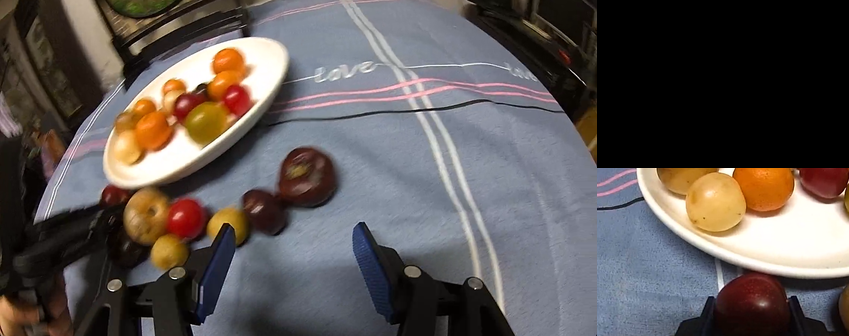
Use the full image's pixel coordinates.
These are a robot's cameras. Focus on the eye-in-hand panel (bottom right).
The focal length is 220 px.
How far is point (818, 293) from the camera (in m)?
0.135
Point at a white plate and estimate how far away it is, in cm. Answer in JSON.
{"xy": [804, 248], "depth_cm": 14.9}
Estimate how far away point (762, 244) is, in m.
0.147
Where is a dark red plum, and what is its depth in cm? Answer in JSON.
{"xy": [751, 306], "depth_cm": 9.4}
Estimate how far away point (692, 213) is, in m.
0.125
